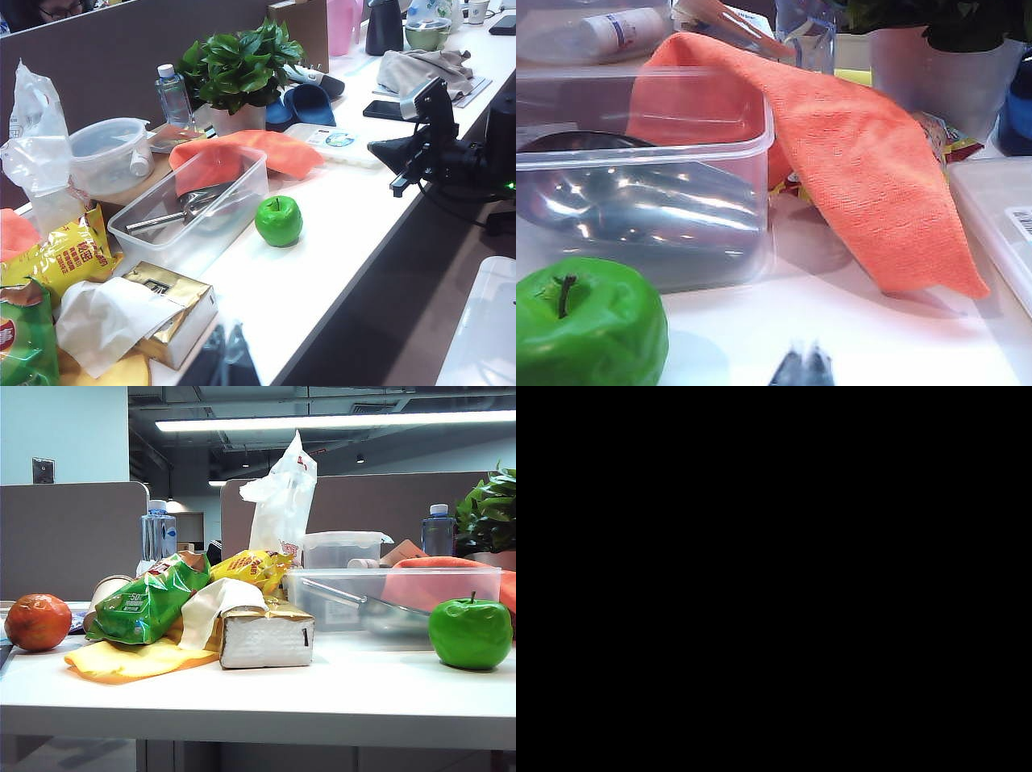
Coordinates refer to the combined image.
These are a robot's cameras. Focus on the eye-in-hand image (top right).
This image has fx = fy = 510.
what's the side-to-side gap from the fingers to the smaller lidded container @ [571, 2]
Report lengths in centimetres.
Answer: 22 cm to the left
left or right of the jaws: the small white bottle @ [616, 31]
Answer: Left
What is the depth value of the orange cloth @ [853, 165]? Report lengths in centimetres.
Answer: 33 cm
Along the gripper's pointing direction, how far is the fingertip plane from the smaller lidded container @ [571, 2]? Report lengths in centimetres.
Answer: 34 cm
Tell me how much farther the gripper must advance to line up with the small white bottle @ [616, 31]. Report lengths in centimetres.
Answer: 35 cm
